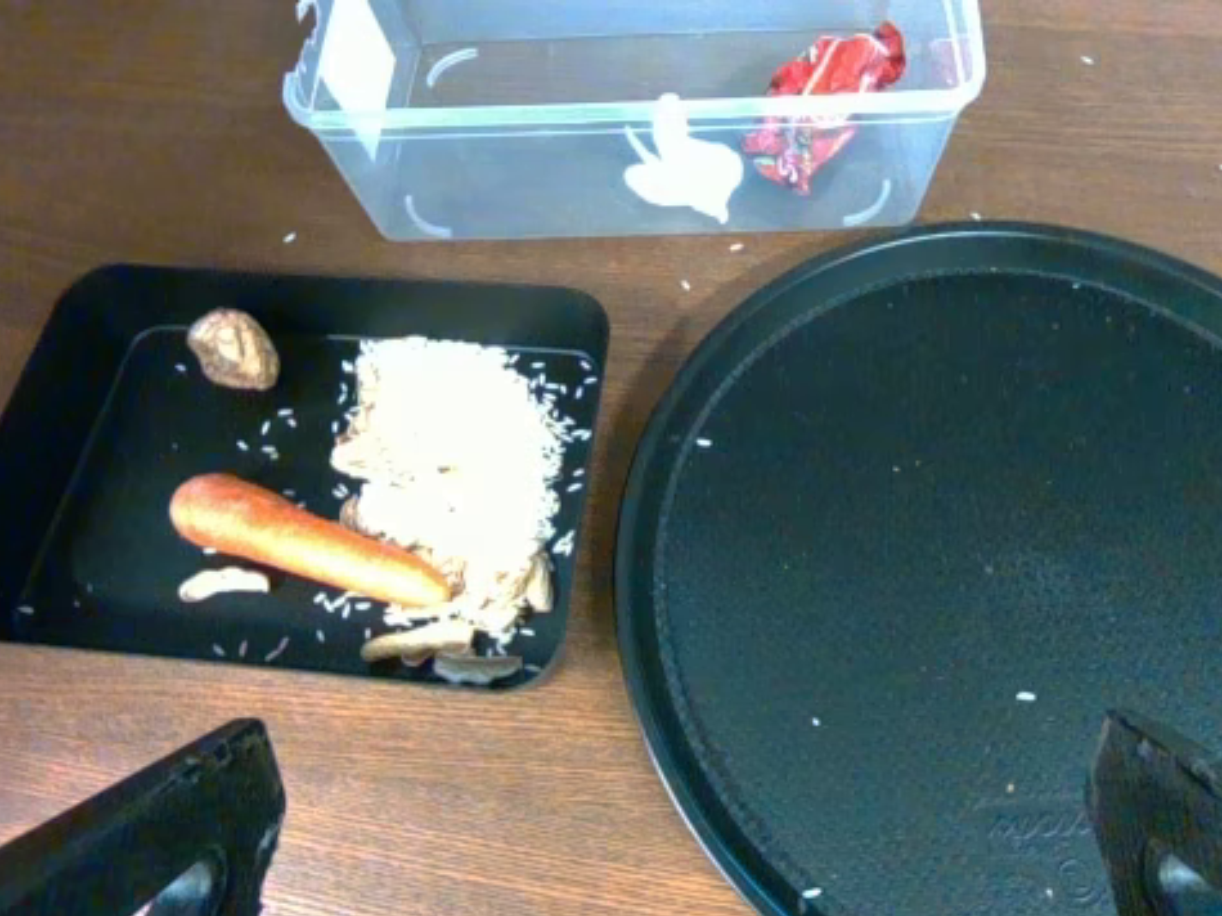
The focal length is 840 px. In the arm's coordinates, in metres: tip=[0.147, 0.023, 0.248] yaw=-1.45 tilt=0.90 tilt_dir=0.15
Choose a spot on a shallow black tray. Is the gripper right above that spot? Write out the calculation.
Shallow black tray: pixel (63, 562)
Spot straight below the gripper: (704, 829)
Offset right in the picture ≈ -0.296 m
Offset up in the picture ≈ 0.110 m
Picture right, in the arm's axes = (cos(yaw), sin(yaw)) = (cos(-1.45), sin(-1.45)) = (0.121, -0.993)
Picture up, in the arm's axes = (-sin(yaw), cos(yaw)) = (0.993, 0.121)
Move = offset right × picture right + offset up × picture up = -0.296 × (0.121, -0.993) + 0.110 × (0.993, 0.121) = (0.073, 0.307) m
Goal = tip + move = (0.147, 0.023) + (0.073, 0.307) = (0.220, 0.330) m
Length of the move = √(0.073² + 0.307²) = 0.316 m
Lined up (within 0.02 m)? 0.316 ≥ 0.02, so no
